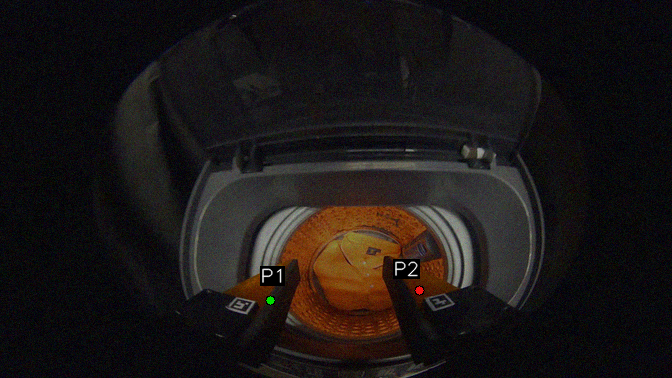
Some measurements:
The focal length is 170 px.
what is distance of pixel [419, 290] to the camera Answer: 8.2 centimetres
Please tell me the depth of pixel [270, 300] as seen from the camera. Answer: 7.5 centimetres
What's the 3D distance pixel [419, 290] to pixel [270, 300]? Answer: 9.4 centimetres
